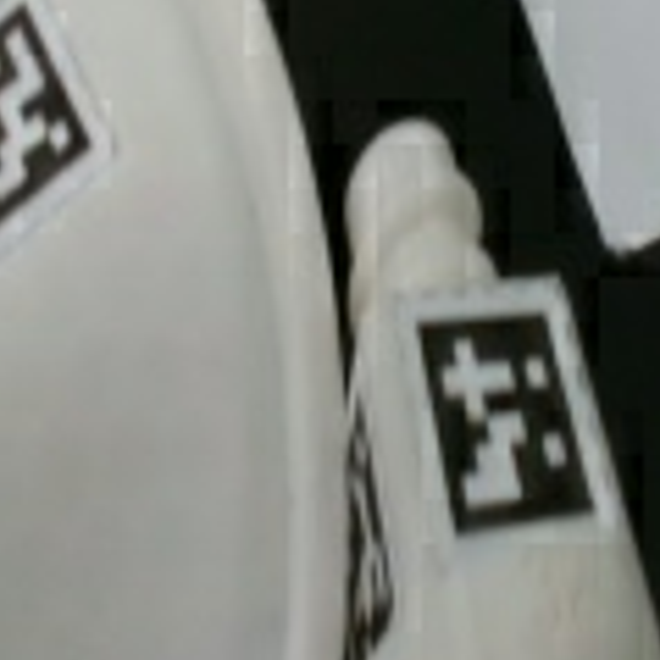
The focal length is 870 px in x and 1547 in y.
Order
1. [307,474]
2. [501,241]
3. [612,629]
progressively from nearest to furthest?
[612,629] → [307,474] → [501,241]

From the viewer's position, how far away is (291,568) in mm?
127

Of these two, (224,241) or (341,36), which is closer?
(224,241)

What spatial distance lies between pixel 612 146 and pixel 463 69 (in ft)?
0.110

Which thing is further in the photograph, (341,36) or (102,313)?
(341,36)

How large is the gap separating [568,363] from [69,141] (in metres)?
0.083

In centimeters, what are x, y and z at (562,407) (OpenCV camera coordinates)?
(3.2, 0.6, 11.7)

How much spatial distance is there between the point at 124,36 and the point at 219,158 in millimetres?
21

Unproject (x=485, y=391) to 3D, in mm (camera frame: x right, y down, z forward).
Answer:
(21, 5, 116)

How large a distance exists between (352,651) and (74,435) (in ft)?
0.148

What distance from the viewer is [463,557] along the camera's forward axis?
10.6 cm

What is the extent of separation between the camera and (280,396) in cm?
13.8

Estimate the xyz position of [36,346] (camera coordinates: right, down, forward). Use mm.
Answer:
(-44, 1, 138)

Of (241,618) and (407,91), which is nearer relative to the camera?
(241,618)

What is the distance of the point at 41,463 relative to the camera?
13.3 cm

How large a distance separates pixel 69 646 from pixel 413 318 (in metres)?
0.054

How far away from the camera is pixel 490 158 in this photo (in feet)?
0.565

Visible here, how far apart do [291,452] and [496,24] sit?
3.10 inches

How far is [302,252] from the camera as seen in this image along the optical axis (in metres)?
0.137

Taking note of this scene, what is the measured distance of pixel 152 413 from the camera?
13.7 cm

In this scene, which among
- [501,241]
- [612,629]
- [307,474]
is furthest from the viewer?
[501,241]

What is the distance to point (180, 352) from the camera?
141 millimetres

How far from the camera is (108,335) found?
14.0cm
